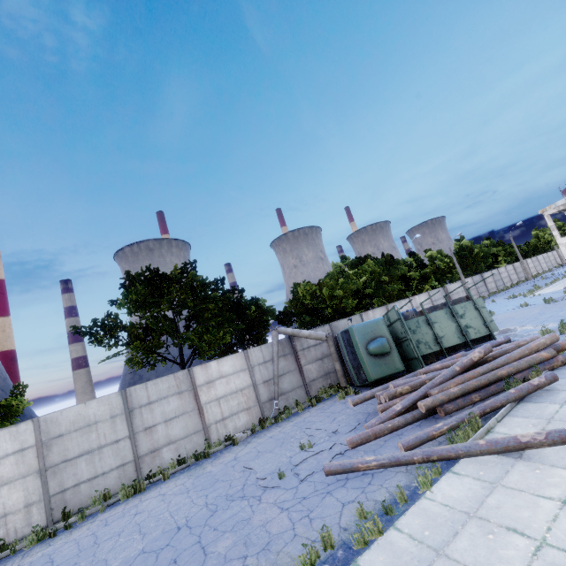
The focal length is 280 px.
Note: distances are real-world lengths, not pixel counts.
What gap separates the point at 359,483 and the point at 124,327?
14412 millimetres

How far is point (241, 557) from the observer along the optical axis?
567 centimetres

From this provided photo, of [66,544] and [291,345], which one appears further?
[291,345]

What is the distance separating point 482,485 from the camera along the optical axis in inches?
220

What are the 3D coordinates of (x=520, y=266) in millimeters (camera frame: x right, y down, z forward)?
(44733, -3082, 53312)

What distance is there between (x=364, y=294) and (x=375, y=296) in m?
2.27

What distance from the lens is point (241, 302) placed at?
2008cm

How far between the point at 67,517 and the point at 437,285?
3050 centimetres

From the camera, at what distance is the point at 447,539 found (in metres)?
4.64

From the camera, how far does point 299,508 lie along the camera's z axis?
6.67 meters

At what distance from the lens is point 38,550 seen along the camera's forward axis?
8.55 metres

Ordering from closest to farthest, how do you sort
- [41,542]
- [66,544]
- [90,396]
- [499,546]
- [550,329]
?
1. [499,546]
2. [66,544]
3. [41,542]
4. [550,329]
5. [90,396]

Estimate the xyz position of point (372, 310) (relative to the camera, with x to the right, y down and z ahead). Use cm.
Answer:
(647, 201, 2039)

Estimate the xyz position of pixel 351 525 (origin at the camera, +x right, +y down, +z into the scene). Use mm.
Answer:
(1358, 4808, 5605)

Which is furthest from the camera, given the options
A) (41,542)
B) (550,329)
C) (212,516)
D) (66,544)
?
(550,329)

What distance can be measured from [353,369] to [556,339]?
8073mm

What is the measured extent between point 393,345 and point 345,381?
11.7ft

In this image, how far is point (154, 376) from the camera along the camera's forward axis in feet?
246

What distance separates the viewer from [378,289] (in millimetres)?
23250

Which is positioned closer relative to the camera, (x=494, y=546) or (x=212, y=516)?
(x=494, y=546)

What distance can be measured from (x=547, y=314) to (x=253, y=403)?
66.2ft

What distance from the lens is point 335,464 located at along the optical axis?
7.54 meters

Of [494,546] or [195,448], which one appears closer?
[494,546]
